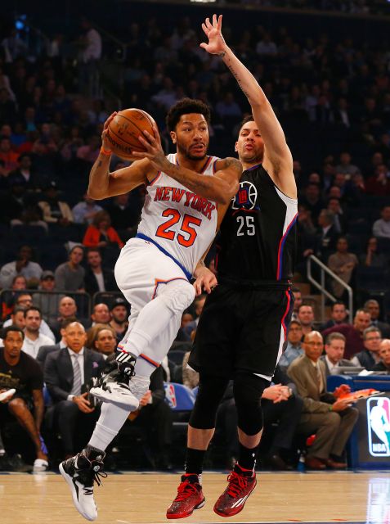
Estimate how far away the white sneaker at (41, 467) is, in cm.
1006.2
